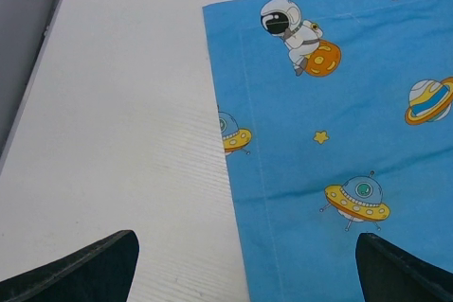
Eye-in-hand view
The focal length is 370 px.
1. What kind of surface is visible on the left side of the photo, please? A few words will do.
A plain, flat white surface
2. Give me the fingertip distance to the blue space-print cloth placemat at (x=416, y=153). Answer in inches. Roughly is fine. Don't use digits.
nine inches
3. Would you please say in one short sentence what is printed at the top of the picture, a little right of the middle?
It is a cartoon astronaut in a white suit with an orange, ball-like planet or moon.
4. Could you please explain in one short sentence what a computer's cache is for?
A cache keeps frequently used data close at hand so that it can be accessed more quickly.
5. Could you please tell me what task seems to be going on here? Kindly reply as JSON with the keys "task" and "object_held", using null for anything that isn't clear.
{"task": "possibly handling or folding a printed cloth", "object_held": null}
